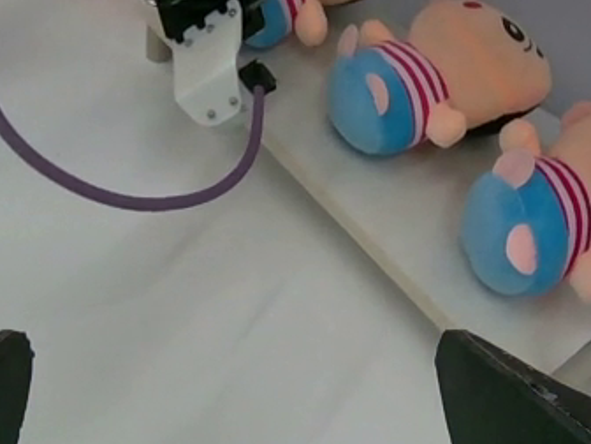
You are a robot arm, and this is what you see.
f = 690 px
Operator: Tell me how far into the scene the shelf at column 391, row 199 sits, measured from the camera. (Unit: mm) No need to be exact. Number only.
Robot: 525
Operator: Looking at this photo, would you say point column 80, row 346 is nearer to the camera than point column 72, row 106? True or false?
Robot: True
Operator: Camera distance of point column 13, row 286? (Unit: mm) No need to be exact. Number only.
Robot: 490
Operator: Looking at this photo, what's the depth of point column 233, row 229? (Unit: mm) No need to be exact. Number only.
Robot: 559
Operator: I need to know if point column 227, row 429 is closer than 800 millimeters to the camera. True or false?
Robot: True
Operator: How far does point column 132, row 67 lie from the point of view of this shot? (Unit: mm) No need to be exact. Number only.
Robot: 653
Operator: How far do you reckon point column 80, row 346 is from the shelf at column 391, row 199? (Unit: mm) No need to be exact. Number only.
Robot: 251
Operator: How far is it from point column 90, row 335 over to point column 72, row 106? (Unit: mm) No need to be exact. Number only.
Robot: 231
